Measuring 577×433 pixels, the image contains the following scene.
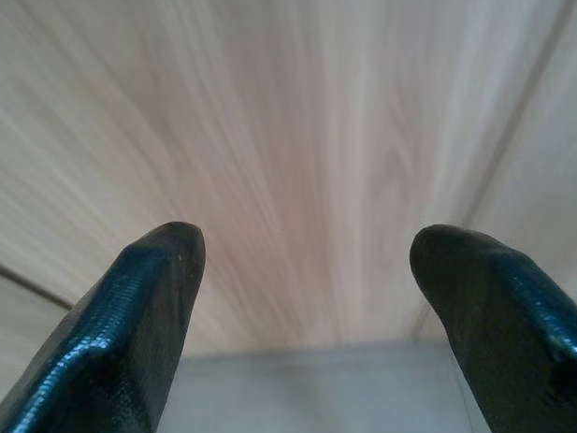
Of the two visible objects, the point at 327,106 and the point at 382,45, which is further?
the point at 327,106

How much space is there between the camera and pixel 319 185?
301 mm

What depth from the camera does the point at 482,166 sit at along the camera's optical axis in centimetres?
28.6

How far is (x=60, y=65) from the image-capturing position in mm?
202

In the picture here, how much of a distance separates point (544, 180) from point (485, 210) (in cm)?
5.2

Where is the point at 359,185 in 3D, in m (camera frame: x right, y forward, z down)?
(0.057, 0.303, -0.025)

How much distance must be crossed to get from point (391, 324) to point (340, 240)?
1.009 feet

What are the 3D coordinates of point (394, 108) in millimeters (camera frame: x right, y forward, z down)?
(67, 237, -69)

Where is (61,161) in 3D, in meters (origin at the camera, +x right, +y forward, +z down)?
(-0.162, 0.266, -0.040)

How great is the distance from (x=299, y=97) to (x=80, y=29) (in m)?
0.12

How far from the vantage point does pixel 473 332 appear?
7.5cm

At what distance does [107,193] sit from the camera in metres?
0.30

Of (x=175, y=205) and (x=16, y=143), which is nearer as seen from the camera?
(x=16, y=143)

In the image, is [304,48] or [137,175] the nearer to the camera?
[304,48]

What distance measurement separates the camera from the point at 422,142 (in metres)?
0.26

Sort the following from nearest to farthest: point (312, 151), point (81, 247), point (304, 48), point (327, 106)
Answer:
point (304, 48) < point (327, 106) < point (312, 151) < point (81, 247)

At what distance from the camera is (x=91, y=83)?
212 millimetres

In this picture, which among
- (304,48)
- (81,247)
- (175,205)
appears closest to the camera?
(304,48)

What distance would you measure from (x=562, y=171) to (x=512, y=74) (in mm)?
123

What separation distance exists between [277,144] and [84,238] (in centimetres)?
22.2

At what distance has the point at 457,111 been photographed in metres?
0.24

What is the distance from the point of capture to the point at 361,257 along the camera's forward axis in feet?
1.34
